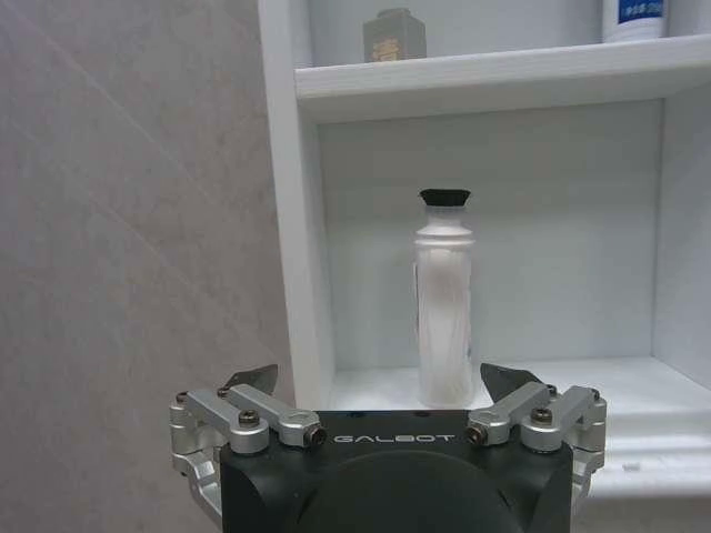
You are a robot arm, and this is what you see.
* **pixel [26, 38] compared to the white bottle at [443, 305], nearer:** The white bottle at [443, 305].
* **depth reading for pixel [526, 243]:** 13.8 in.
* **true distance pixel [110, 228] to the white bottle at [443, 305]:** 11.5 in.
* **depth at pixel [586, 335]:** 14.2 in.
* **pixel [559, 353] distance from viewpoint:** 14.3 in.
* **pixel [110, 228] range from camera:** 14.8 in.
